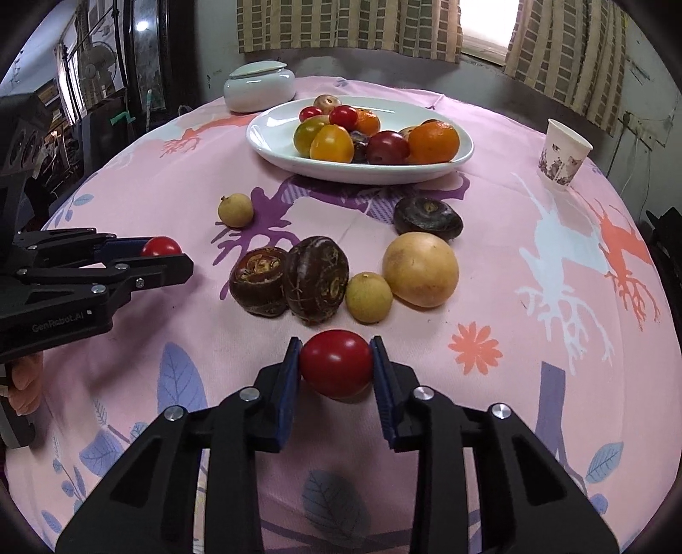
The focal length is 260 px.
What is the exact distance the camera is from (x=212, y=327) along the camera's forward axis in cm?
14.0

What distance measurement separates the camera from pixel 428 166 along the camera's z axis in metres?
0.184

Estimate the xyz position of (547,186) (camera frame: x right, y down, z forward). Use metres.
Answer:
(0.271, -0.119, 0.244)

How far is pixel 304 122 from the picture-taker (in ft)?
0.739

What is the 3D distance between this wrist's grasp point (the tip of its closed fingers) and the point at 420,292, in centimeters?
5.2

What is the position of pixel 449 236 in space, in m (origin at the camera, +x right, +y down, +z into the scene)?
(0.075, -0.028, 0.164)

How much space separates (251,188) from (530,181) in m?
0.325

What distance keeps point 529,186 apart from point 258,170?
0.312 metres

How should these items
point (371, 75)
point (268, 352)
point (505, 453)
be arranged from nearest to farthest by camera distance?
point (505, 453)
point (268, 352)
point (371, 75)

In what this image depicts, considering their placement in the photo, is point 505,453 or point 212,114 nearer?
point 505,453

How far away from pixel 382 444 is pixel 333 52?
1192 mm

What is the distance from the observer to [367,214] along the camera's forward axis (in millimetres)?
196

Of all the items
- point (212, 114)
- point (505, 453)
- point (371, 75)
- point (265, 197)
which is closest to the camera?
point (505, 453)

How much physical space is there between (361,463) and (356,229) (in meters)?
0.148

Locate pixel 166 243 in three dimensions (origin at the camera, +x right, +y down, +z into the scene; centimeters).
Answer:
(-10.4, -2.1, 13.4)

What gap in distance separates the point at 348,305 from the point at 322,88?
1.669 feet

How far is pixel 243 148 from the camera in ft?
0.897

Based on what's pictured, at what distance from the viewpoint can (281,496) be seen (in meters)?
0.085

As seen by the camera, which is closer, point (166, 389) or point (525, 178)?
point (166, 389)

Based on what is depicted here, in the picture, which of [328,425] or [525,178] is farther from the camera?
[525,178]

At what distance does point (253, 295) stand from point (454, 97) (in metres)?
1.034

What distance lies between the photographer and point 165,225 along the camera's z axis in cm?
19.6

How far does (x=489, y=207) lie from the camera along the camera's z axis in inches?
8.28

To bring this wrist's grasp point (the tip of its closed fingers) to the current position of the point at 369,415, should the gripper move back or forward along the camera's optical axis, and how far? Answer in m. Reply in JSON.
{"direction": "back", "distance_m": 0.018}

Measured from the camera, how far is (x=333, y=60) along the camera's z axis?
31.33 inches

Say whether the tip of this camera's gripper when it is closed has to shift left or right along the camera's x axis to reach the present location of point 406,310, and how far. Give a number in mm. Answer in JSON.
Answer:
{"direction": "right", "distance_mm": 38}

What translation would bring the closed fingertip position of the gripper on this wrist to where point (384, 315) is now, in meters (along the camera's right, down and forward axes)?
(0.023, -0.017, 0.006)
